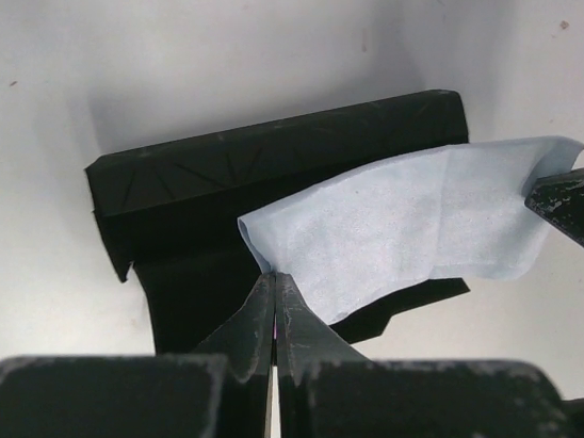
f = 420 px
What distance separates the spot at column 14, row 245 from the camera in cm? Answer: Approx. 18.7 centimeters.
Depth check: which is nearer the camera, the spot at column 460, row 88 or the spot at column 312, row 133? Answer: The spot at column 312, row 133.
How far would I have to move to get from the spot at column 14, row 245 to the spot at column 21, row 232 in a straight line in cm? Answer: Approx. 0.7 centimeters.
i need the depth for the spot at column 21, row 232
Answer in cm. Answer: Approx. 18.6 centimeters.
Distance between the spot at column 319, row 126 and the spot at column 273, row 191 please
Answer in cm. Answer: Approx. 3.3 centimeters.
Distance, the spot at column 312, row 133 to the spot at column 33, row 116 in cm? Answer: Approx. 11.8 centimeters.
